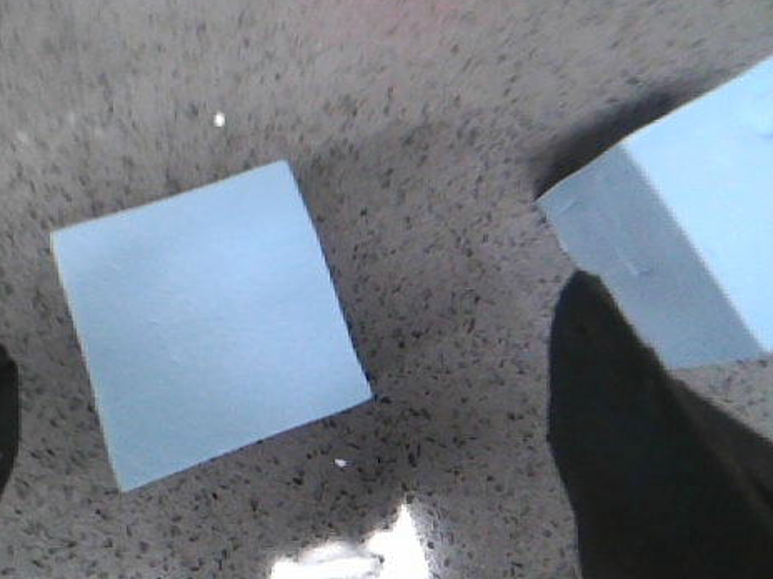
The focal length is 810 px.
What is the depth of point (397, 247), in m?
0.253
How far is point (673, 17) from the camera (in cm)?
28.4
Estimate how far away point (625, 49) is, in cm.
27.9
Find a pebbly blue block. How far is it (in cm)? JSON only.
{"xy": [205, 308], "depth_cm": 18.4}
